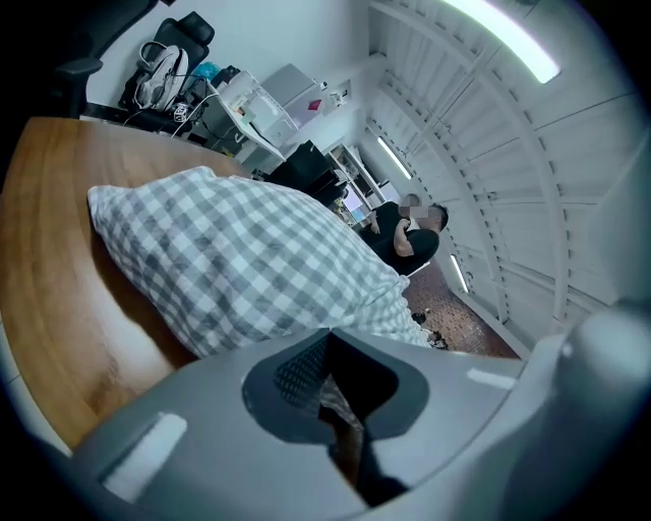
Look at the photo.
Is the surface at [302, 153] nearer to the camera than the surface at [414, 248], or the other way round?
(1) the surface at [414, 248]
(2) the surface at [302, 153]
(1)
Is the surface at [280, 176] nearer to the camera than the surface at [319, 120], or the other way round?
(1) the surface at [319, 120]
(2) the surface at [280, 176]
(2)
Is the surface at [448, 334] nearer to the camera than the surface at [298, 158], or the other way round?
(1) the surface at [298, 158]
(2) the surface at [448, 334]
(1)
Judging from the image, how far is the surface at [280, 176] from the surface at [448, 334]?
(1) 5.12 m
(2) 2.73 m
(1)
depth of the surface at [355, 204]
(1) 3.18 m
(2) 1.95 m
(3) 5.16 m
(1)
